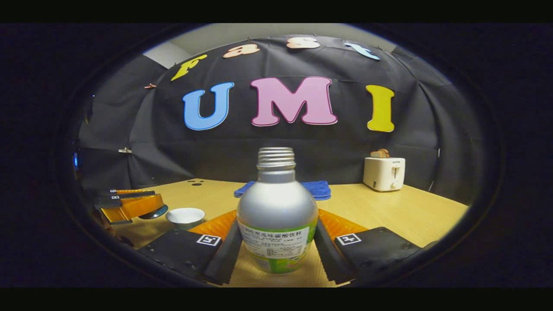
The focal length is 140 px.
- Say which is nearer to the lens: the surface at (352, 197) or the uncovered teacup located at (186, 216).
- the uncovered teacup located at (186, 216)
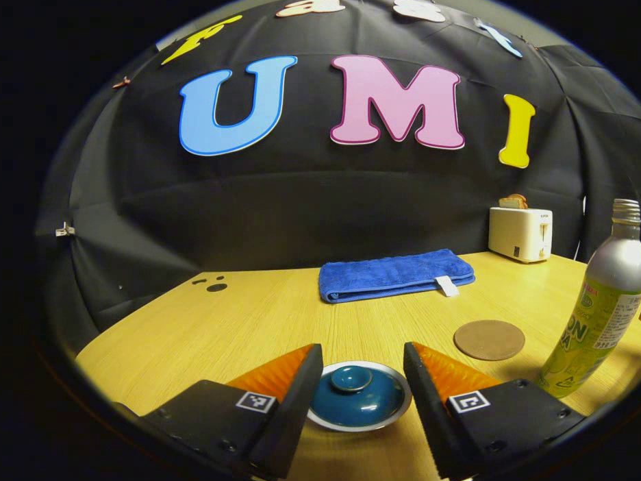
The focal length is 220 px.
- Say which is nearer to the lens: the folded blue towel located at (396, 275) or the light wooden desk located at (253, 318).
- the light wooden desk
